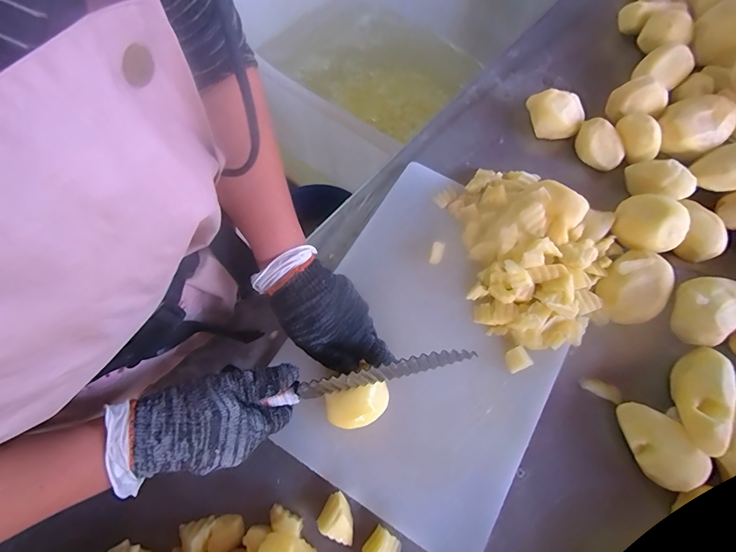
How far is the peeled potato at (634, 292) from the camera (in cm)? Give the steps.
Edges: (594, 287), (673, 287)
True span ≈ 8.5 cm
Span in the image = 673 - 594 = 79 px
Focal length ≈ 370 px
Distance = focal length · true span / span in the image = 370 · 8.5 / 79 = 39.8 cm
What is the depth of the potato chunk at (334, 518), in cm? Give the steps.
Edges: (337, 491), (337, 543)
True span ≈ 4.6 cm
Span in the image = 543 - 491 = 52 px
Distance = focal length · true span / span in the image = 370 · 4.6 / 52 = 32.7 cm
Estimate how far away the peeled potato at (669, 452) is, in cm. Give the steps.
Edges: (622, 403), (697, 487)
True span ≈ 10.2 cm
Span in the image = √((697 - 622)² + (487 - 403)²) = 113 px
Distance = focal length · true span / span in the image = 370 · 10.2 / 113 = 33.4 cm
